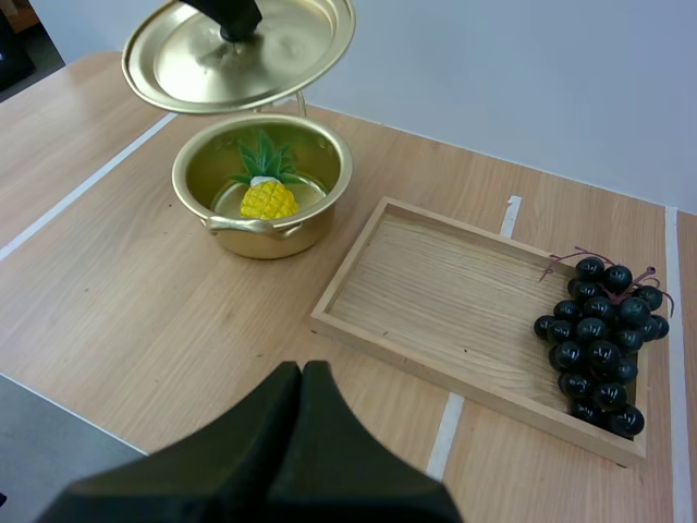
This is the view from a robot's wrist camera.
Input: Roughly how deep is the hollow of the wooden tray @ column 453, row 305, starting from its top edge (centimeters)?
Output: 1.6cm.
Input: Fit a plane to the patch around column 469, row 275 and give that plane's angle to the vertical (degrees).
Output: 89°.
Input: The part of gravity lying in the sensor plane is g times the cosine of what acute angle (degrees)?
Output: 52°.
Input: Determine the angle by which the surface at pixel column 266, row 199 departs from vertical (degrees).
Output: 81°.
